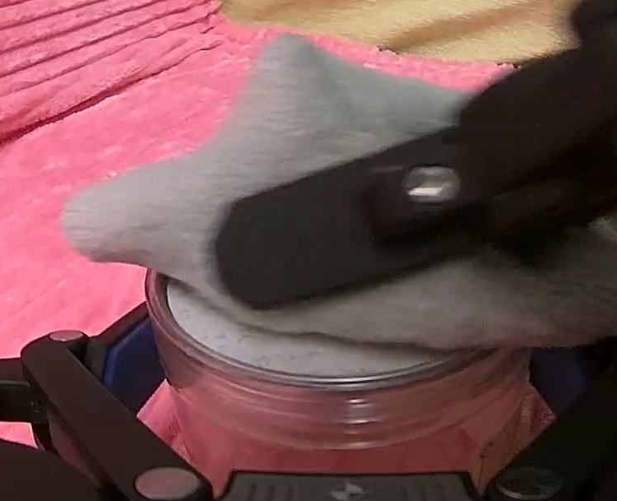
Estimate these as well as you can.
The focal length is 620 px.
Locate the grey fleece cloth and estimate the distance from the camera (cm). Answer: (219, 167), 11.5 cm
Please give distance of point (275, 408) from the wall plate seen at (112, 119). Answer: I can't tell, because I don't see any wall plate.
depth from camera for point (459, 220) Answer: Judging by eye, point (459, 220) is 8.5 cm from the camera.
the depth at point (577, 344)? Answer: Seen from the camera, point (577, 344) lies at a depth of 9.9 cm.
